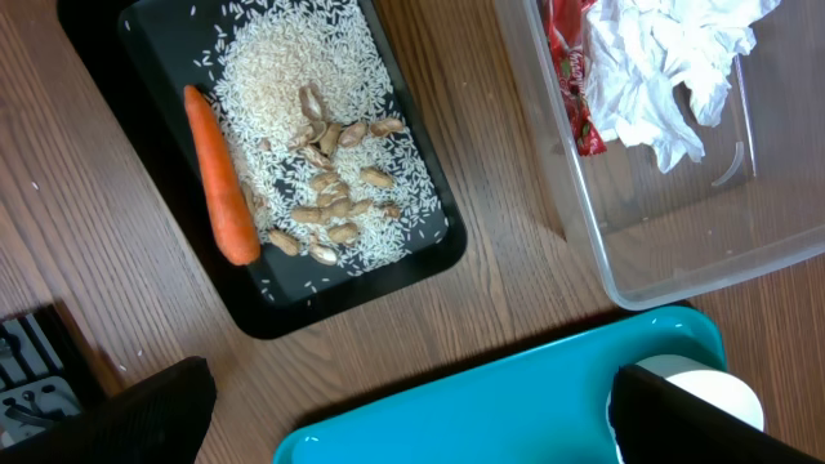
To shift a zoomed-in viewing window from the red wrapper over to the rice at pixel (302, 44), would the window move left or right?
left

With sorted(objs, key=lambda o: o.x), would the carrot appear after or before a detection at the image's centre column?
before

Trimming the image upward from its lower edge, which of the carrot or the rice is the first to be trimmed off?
the carrot

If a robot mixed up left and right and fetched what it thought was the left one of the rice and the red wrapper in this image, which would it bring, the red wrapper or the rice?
the red wrapper

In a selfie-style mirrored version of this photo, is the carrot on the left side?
no

